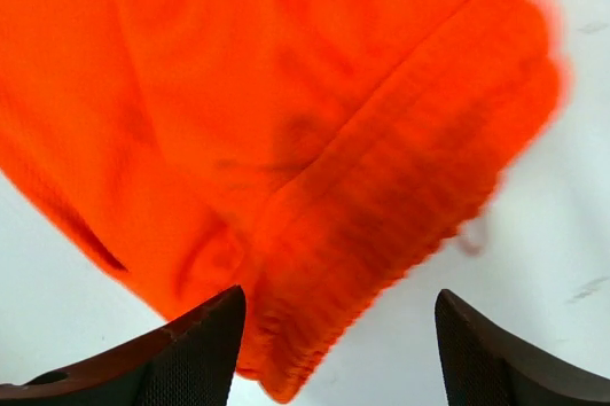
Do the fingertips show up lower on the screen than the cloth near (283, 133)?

Yes.

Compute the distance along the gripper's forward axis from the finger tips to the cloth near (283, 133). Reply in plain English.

I'd say 6.4 cm.

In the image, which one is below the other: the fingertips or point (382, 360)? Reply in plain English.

In the image, point (382, 360) is below the fingertips.

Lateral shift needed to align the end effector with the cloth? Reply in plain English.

About 2.0 cm left.

